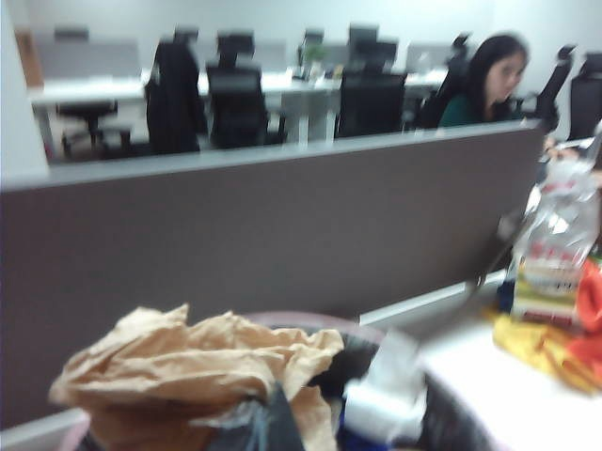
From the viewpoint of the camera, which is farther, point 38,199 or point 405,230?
point 405,230

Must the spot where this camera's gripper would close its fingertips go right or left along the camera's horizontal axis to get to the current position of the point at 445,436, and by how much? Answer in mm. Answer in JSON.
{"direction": "right", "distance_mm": 95}

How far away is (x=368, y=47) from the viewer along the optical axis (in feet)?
9.580

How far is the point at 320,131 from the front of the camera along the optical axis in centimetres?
356.6

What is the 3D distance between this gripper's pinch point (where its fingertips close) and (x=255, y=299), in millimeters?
519

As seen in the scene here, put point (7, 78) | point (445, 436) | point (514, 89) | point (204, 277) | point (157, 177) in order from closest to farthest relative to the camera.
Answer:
point (445, 436)
point (157, 177)
point (204, 277)
point (514, 89)
point (7, 78)

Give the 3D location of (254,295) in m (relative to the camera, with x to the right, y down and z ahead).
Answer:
(-0.077, 0.097, 0.601)

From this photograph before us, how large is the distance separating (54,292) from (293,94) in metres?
3.144

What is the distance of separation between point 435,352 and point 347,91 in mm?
2435

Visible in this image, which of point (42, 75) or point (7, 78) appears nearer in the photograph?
point (7, 78)

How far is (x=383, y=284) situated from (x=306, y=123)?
2.949 metres

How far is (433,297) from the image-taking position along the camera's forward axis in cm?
82.7

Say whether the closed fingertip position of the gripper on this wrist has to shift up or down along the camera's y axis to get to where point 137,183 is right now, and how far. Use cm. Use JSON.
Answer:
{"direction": "up", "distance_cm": 8.4}

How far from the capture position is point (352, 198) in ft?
2.017

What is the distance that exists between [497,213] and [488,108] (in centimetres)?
101.3

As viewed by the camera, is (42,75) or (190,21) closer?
(42,75)

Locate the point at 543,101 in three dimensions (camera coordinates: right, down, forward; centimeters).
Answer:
(195.6, -104.4, 358.8)

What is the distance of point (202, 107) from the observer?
2.732 meters

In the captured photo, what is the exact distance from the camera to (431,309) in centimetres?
81.5

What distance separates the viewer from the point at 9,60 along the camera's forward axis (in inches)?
70.06

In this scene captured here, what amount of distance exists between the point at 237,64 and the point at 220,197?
8.458ft

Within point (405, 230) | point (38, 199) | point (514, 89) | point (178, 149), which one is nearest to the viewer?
point (38, 199)

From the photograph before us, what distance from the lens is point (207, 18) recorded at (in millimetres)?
3543

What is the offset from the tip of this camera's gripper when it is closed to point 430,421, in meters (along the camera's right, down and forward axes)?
(0.090, 0.091, 0.190)

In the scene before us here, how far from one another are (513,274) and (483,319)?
0.100m

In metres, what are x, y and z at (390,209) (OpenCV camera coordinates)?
(0.127, -0.027, 0.662)

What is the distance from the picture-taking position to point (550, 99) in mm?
3552
